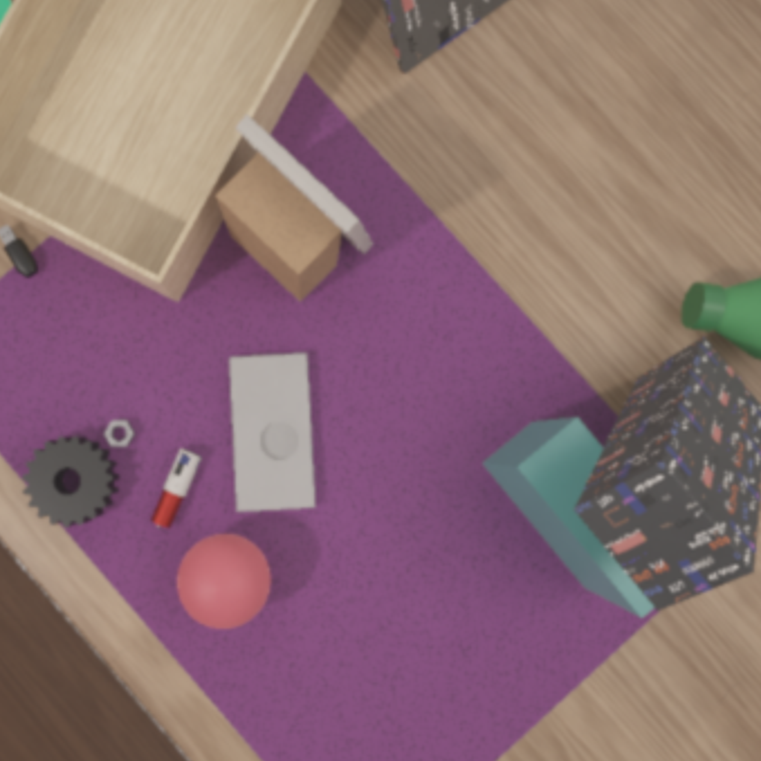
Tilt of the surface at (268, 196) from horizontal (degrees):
0°
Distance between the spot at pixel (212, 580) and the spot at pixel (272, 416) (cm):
11.2 cm
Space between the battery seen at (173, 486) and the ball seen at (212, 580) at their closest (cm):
2.3 cm
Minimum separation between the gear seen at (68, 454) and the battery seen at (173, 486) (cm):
2.7 cm
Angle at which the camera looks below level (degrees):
83°
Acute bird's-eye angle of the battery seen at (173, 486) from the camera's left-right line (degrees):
67°
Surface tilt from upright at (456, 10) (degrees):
30°
